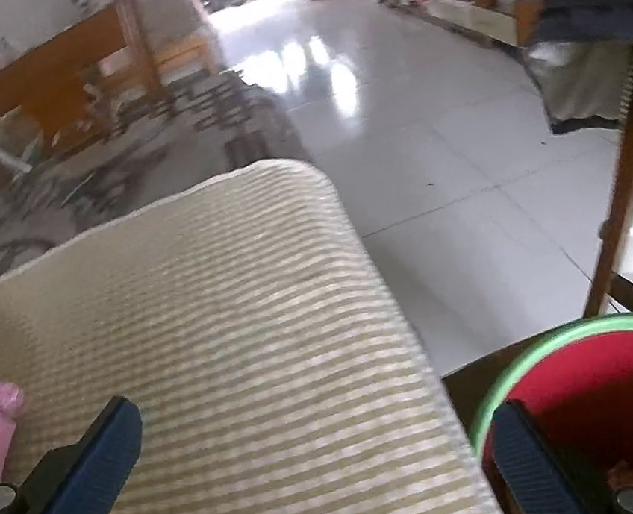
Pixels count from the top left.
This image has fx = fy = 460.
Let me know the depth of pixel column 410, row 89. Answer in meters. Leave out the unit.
2.195
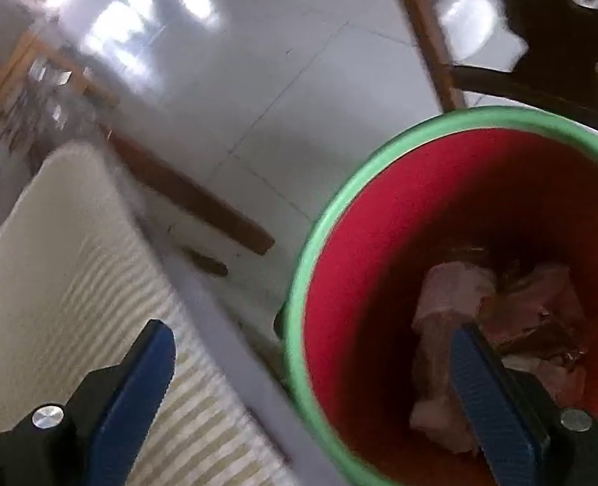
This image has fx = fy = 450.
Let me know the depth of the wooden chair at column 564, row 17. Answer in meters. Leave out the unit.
0.328
